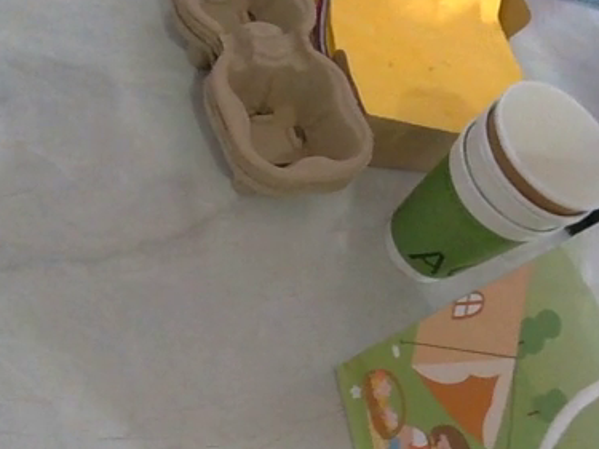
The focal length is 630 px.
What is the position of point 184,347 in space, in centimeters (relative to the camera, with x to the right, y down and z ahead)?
(-6.9, 7.4, 37.0)

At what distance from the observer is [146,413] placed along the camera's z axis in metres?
0.343

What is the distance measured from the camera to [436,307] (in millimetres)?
468

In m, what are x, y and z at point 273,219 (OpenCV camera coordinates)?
(-0.018, -0.003, 0.441)

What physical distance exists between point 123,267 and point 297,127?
6.53 inches

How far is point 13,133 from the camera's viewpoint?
1.263 feet

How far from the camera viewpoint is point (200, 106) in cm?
45.9

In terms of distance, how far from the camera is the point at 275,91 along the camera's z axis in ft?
1.462

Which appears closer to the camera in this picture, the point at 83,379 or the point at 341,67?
the point at 83,379

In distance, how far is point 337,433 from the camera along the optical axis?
0.388 m

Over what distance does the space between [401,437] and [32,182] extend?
0.265 meters

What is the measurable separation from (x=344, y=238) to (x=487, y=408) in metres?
0.194

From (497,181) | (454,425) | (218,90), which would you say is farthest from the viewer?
(218,90)

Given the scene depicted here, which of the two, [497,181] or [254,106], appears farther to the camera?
[254,106]

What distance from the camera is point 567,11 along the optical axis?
0.762 metres

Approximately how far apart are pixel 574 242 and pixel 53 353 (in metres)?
0.266

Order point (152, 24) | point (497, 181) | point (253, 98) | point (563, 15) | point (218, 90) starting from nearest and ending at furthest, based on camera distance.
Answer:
point (497, 181)
point (218, 90)
point (253, 98)
point (152, 24)
point (563, 15)

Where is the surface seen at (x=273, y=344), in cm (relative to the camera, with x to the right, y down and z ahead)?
(-1.7, 7.6, 39.7)

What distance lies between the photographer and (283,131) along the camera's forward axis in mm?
458

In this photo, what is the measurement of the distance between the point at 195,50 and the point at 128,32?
5.6cm

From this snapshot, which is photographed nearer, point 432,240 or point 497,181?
point 497,181

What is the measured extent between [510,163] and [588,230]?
0.362ft

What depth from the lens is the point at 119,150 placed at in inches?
16.25
